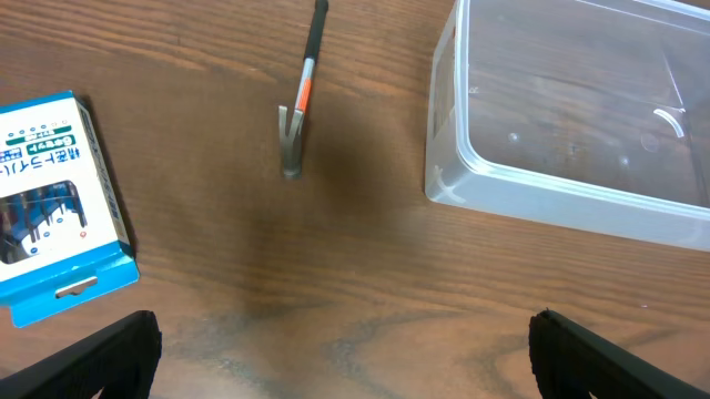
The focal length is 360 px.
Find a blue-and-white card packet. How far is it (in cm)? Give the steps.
Position in the image: (46, 211)
Edge pixels: (20, 104), (74, 305)
Apparent span = √((74 − 20)² + (305 − 104)²) = 208 px
Actual span ≈ 14.6 cm
Depth = focal length × actual span ÷ apparent span = 360 × 14.6 ÷ 208 = 25.3 cm
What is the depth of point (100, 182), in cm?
24.4
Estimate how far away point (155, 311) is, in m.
0.244
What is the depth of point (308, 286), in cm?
26.6
